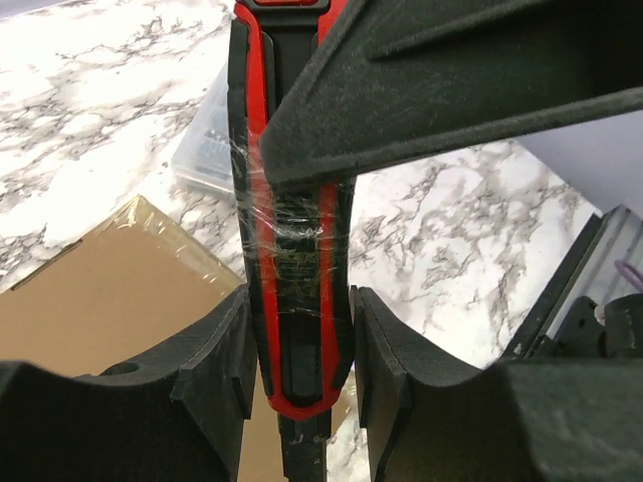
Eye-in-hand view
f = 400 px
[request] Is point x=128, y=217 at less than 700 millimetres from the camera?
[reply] Yes
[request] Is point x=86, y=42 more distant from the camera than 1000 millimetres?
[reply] No
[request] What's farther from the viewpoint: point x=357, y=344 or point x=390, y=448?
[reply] Point x=357, y=344
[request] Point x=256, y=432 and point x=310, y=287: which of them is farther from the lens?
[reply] Point x=256, y=432
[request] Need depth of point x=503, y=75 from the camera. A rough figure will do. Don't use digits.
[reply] Seventy-eight millimetres
